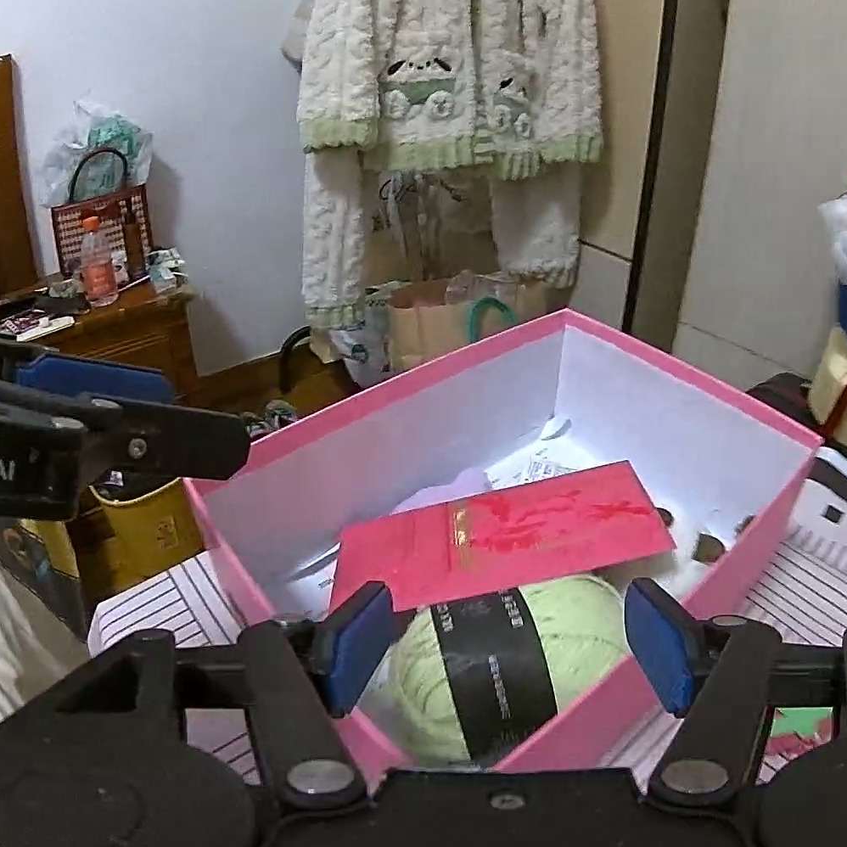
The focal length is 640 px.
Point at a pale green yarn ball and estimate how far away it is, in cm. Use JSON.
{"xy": [507, 669], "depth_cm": 25.7}
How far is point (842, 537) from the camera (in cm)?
43.6
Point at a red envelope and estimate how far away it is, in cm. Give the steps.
Location: (507, 534)
Opposite edges: (333, 577), (653, 505)
Size in pixels = √((653 - 333)² + (577 - 505)²) = 328 px
Actual size ≈ 17.7 cm
Depth = focal length · actual size / size in pixels = 640 · 17.7 / 328 = 34.5 cm
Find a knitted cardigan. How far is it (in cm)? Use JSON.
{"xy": [446, 85], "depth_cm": 89.4}
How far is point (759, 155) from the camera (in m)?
0.86
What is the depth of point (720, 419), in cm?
37.7
